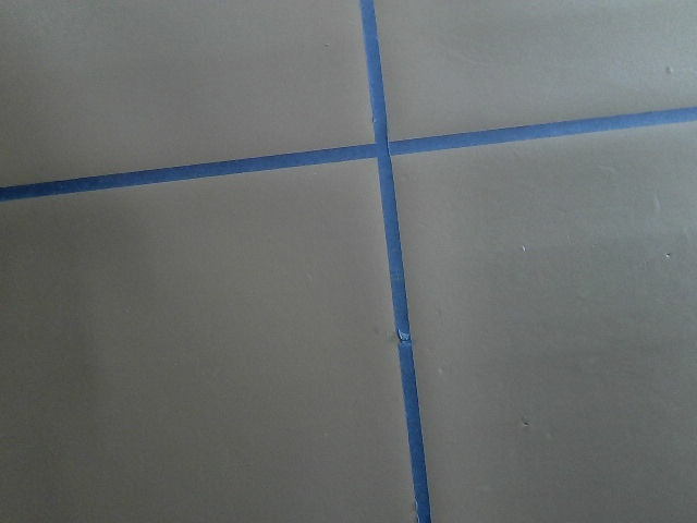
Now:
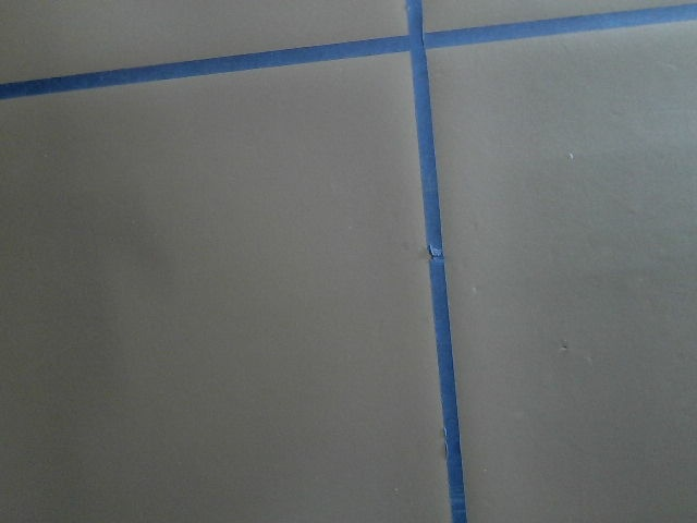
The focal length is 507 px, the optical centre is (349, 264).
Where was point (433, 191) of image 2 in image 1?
[401, 280]
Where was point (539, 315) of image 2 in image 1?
[500, 394]
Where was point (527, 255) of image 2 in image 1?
[487, 338]
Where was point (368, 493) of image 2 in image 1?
out of view
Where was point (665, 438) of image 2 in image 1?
[622, 509]
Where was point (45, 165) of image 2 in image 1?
[46, 259]
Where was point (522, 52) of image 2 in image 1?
[476, 158]
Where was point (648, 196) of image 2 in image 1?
[595, 284]
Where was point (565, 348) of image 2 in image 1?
[526, 424]
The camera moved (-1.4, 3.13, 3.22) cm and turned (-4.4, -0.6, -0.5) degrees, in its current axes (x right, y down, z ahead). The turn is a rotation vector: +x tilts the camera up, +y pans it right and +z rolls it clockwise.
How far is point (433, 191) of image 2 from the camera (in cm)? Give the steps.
Match in image 1: (401, 280)
Lens distortion: small
Corrected for the turn = (401, 280) rotated by (4.4, 0.6, 0.5) degrees = (406, 242)
Shift in y = 242 - 191 = 51 px
Pixels from centre = 242 - 264 = -22 px
Depth = (focal length * move down - pixels from centre * move ahead) / shift = (507 * 3.13 - (-22) * 3.22) / 51 = (1586.91 - (-70.84)) / 51 = 1657.75 / 51 = 32.5 cm
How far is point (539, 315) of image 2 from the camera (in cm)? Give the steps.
Match in image 1: (500, 394)
Lens distortion: small
Corrected for the turn = (500, 394) rotated by (4.4, 0.6, 0.5) degrees = (502, 355)
Shift in y = 355 - 315 = 40 px
Pixels from centre = 355 - 264 = 91 px
Depth = (focal length * move down - pixels from centre * move ahead) / shift = (507 * 3.13 - 91 * 3.22) / 40 = (1586.91 - 293.02) / 40 = 1293.89 / 40 = 32.3 cm
